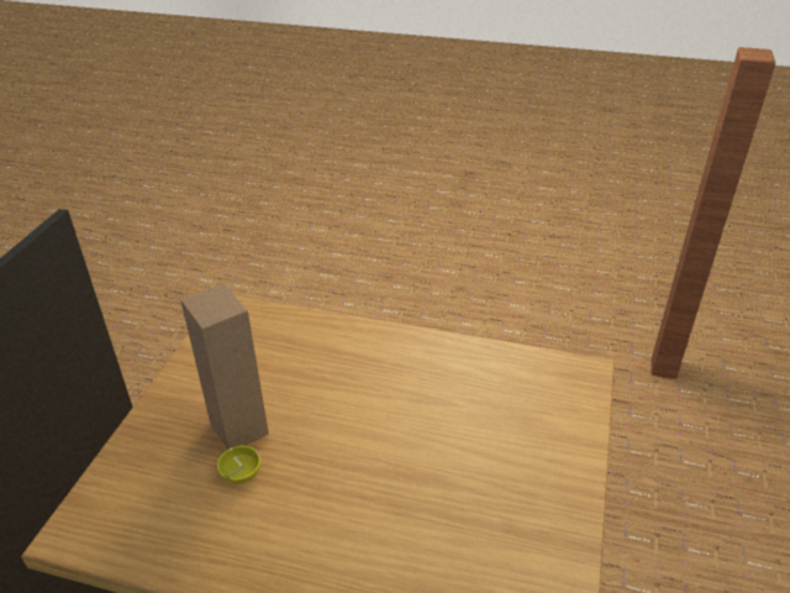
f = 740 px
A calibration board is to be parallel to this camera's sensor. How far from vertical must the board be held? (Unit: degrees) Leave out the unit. 38
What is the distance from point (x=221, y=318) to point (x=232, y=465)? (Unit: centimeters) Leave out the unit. 24.2
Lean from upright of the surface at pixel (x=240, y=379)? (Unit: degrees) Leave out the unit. 0
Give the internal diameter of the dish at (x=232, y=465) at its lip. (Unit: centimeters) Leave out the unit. 5.6
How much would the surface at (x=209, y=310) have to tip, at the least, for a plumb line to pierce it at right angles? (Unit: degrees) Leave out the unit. 0
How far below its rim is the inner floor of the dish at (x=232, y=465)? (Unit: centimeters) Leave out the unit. 1.3
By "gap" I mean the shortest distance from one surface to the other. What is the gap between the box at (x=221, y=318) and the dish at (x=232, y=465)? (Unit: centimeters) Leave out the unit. 0.6
